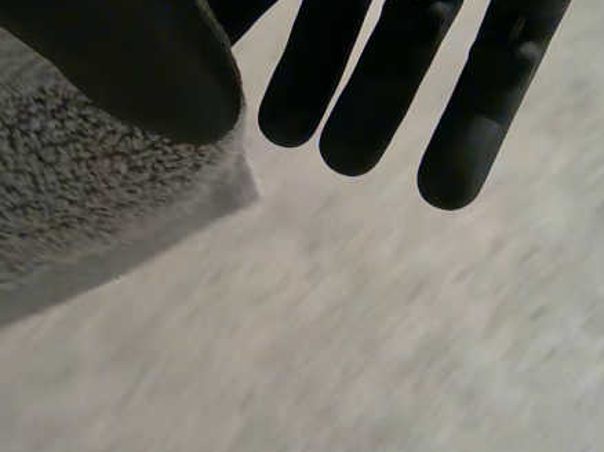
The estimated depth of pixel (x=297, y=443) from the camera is 0.422 m.
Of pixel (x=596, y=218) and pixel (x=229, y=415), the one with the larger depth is pixel (x=596, y=218).
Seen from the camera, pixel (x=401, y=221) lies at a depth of 0.445 m.
